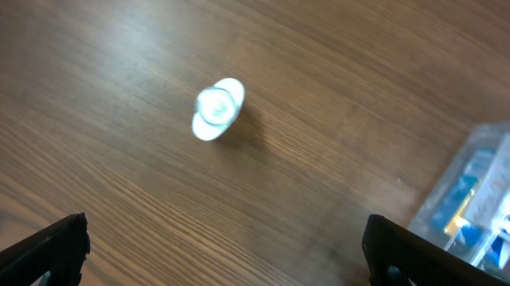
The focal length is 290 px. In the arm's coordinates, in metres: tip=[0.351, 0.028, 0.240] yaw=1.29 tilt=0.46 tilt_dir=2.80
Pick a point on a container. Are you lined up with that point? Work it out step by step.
Container: at (475, 192)
Spot straight below the gripper: (220, 156)
Gap right in the image: about 0.277 m
Gap up in the image: about -0.034 m
Image right, in the arm's axes = (cos(yaw), sin(yaw)) = (cos(1.29), sin(1.29)) = (0.277, 0.961)
Image up, in the arm's axes = (-sin(yaw), cos(yaw)) = (-0.961, 0.277)
Move = gap right * image right + gap up * image up = 0.277 * (0.277, 0.961) + (-0.034) * (-0.961, 0.277) = (0.109, 0.257) m
Target = tip + move = (0.351, 0.028) + (0.109, 0.257) = (0.460, 0.285) m
Distance to move = sqrt(0.109^2 + 0.257^2) = 0.279 m
Lined up (within 0.02 m)? 0.279 >= 0.02, so no
